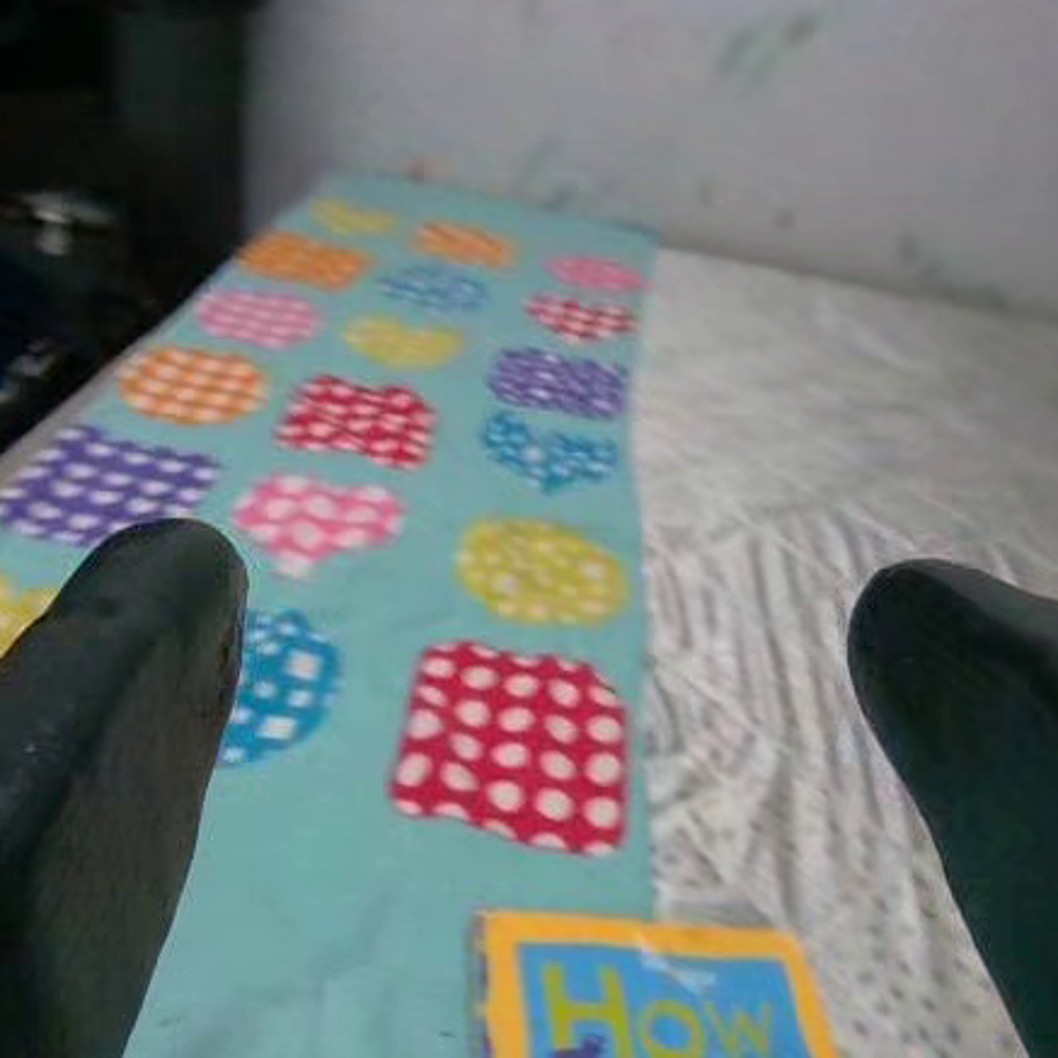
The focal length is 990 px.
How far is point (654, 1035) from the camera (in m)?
0.446
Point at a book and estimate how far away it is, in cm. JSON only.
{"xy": [608, 1013], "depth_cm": 45.1}
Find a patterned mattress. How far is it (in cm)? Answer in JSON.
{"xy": [834, 432], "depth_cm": 101.1}
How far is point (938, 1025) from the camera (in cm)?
47.6
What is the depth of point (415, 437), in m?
0.865
